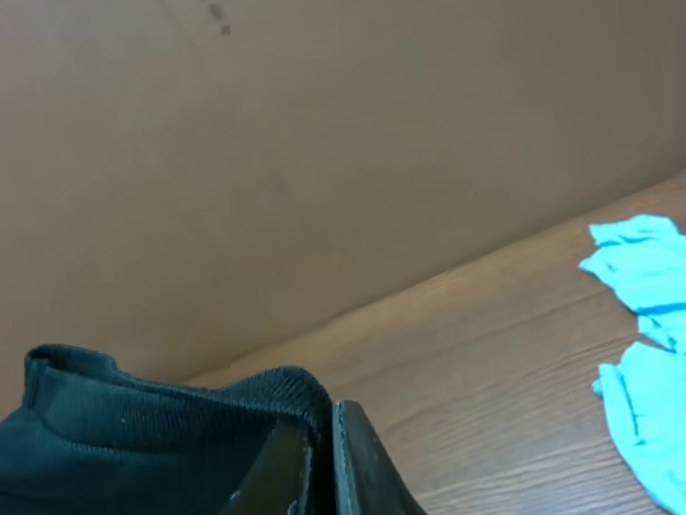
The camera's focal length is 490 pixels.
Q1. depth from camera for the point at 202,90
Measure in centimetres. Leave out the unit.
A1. 65.4

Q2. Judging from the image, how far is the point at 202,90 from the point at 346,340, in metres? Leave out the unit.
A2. 0.494

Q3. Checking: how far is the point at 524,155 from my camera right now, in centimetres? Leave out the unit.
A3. 79.0

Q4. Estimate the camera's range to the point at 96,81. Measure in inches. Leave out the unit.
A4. 24.6

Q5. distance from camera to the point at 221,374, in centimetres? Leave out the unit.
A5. 99.4

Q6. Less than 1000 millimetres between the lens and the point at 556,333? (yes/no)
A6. yes

